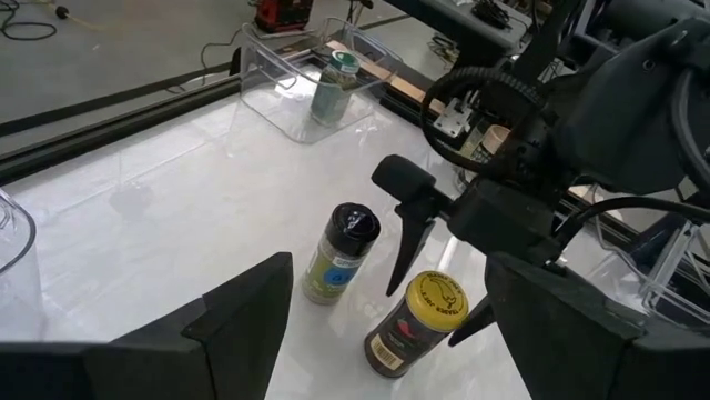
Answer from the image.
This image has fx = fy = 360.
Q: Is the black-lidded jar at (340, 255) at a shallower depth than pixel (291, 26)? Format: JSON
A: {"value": true}
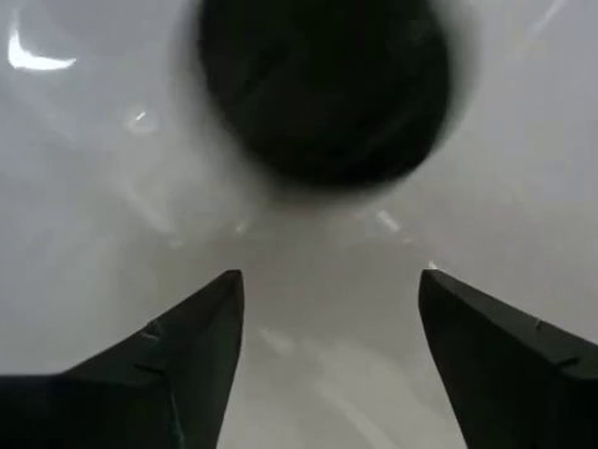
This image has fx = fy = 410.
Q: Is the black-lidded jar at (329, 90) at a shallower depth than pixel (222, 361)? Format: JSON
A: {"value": false}
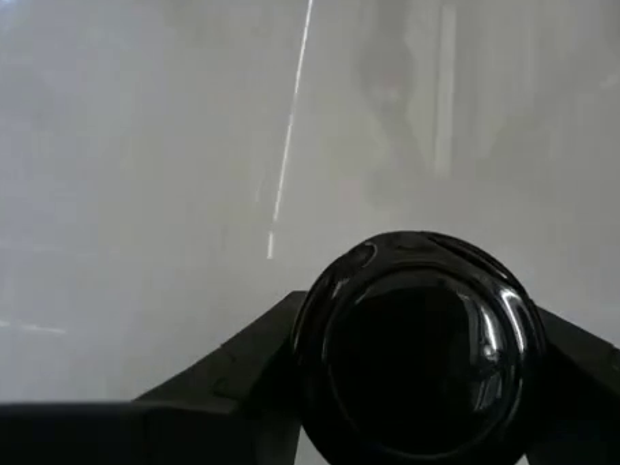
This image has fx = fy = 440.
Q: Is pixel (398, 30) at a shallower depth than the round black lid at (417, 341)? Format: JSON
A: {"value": false}
